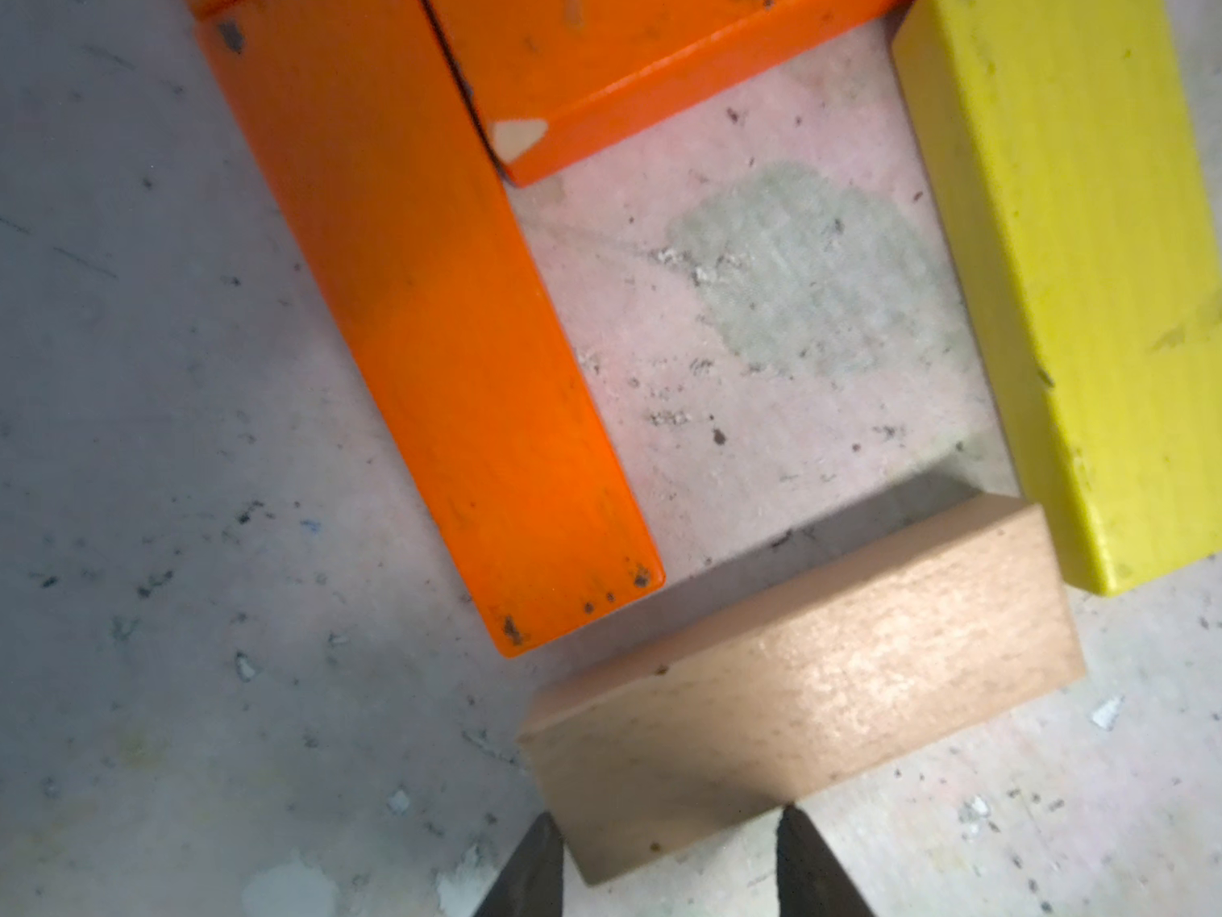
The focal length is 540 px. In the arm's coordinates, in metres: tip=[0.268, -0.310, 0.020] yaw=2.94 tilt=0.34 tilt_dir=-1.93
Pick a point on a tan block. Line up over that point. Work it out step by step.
Tan block: at (800, 690)
Where the gripper would land: (669, 820)
Gap right in the image ≈ 0.020 m
Gap up in the image ≈ 0.025 m
Image right, in the arm's axes = (cos(yaw), sin(yaw)) = (cos(2.94), sin(2.94)) = (-0.980, 0.200)
Image up, in the arm's axes = (-sin(yaw), cos(yaw)) = (-0.200, -0.980)
Move = gap right × image right + gap up × image up = 0.020 × (-0.980, 0.200) + 0.025 × (-0.200, -0.980) = (-0.025, -0.021) m
New position = tip + move = (0.268, -0.310) + (-0.025, -0.021) = (0.243, -0.331) m
Distance to move = √((-0.025)² + (-0.021)²) = 0.033 m
Already lined up (within 0.02 m)? 0.033 ≥ 0.02, so no
